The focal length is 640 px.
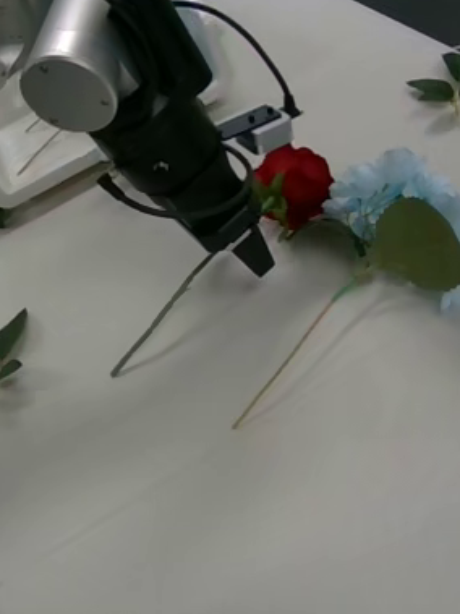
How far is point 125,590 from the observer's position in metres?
0.492

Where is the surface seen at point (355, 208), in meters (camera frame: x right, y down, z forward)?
(0.121, -0.096, 0.616)

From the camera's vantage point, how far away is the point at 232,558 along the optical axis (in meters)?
0.485

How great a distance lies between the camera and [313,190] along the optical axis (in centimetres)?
63.6

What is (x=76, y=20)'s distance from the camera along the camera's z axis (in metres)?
0.408

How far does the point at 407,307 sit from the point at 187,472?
0.243 metres

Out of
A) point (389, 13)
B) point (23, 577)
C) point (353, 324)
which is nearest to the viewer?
point (23, 577)

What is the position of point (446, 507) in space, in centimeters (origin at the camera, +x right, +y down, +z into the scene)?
(15.5, 14.4, 46.3)

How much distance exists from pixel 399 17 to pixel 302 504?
2173mm

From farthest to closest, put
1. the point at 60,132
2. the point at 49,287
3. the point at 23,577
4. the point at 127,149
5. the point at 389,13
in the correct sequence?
1. the point at 389,13
2. the point at 60,132
3. the point at 49,287
4. the point at 23,577
5. the point at 127,149

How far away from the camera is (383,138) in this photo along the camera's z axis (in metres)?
0.732

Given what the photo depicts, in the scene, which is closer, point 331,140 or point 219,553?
point 219,553

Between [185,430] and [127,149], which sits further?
[185,430]

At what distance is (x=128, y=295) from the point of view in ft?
2.270

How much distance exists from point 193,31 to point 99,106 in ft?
1.631

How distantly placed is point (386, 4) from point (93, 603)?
2.362 meters

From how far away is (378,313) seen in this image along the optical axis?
0.585m

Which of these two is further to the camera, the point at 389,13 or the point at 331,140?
the point at 389,13

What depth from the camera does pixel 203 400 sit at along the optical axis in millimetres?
580

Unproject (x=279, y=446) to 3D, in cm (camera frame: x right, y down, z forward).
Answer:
(4.0, 11.5, 53.0)

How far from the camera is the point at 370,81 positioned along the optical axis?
31.74 inches

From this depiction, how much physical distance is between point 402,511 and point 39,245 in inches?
21.27

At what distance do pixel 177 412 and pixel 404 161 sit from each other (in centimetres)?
30.0
